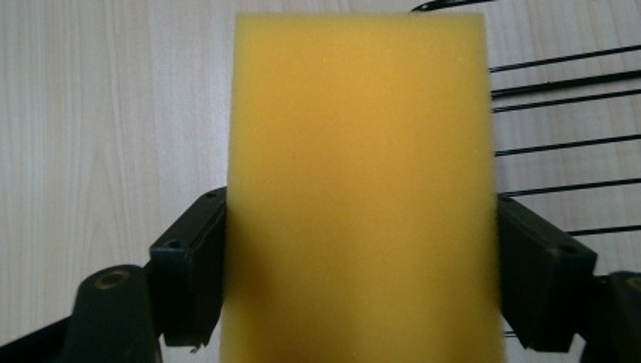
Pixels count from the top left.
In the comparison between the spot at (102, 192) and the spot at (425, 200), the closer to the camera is the spot at (425, 200).
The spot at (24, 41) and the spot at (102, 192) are 11.2 centimetres apart.
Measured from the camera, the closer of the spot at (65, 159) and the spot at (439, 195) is the spot at (439, 195).
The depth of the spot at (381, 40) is 8.2 centimetres.
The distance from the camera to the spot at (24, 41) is 20.4 centimetres.
